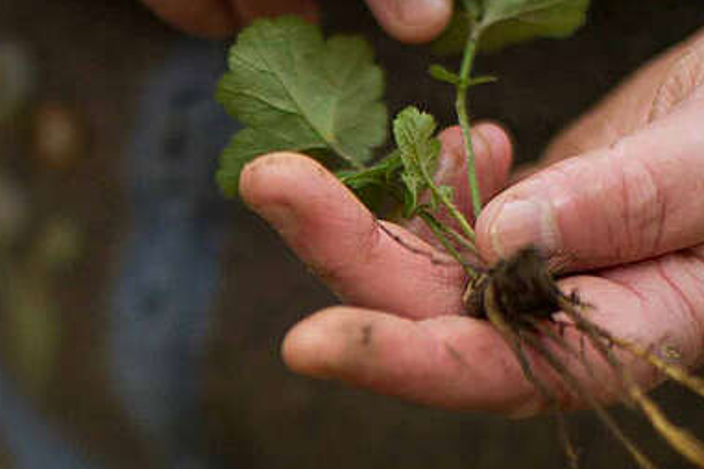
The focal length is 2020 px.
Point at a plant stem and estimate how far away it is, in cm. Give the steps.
Pixel: (464, 117)
Edges: (470, 28), (475, 218)
Size in the image = √((475 - 470)² + (218 - 28)²) = 190 px
Real size ≈ 3.8 cm
Distance from the camera = focal length · real size / size in the image = 2020 · 3.8 / 190 = 40.4 cm
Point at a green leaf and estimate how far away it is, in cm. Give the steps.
Pixel: (300, 96)
Edges: (218, 98), (381, 93)
Size in the image = √((381 - 218)² + (98 - 93)²) = 163 px
Real size ≈ 3.3 cm
Distance from the camera = focal length · real size / size in the image = 2020 · 3.3 / 163 = 40.9 cm
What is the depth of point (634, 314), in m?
0.369
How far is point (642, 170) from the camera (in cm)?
35.9
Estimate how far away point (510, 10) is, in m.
0.412
